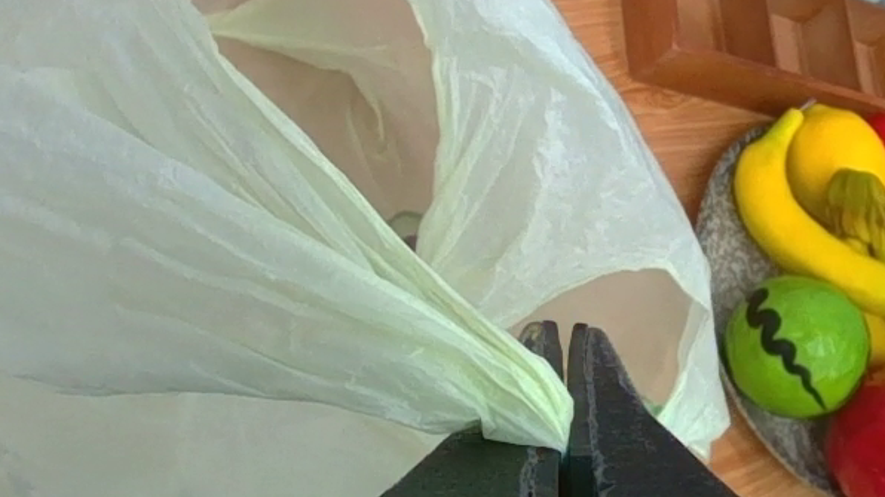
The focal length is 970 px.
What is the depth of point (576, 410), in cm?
11.0
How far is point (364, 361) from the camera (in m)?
0.111
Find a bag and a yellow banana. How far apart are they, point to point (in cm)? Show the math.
Bag: pixel (20, 282), depth ≈ 11.9 cm
Yellow banana: pixel (799, 245), depth ≈ 58.3 cm
Gap in the image plane ≈ 20.7 cm
Depth gap = 58.3 - 11.9 = 46.4 cm
Distance = √(gap in the image plane² + depth gap²) = √(20.7² + 46.4²) = 50.8 cm
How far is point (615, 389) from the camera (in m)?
0.119
